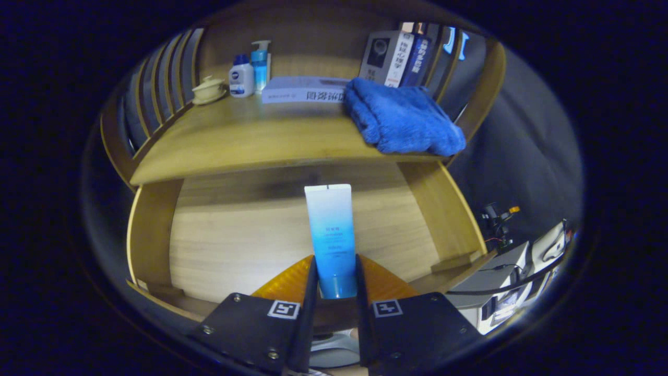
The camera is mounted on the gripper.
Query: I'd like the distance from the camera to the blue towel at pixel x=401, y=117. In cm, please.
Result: 17.2
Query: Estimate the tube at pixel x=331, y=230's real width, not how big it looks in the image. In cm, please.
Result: 3.4
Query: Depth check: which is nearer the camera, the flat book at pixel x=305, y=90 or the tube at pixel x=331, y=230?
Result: tube
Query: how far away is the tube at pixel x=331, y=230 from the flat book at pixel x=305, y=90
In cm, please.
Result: 28.2
